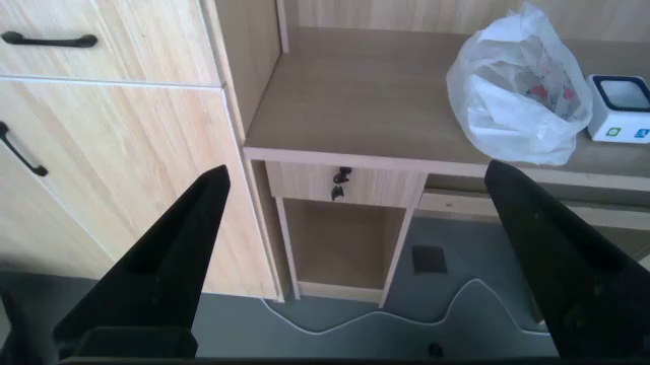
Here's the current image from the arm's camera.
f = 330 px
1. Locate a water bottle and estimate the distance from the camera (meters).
I don't see any water bottle in this image.
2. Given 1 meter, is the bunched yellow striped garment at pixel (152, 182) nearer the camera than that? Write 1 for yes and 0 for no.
I don't see the bunched yellow striped garment anywhere in the frame.
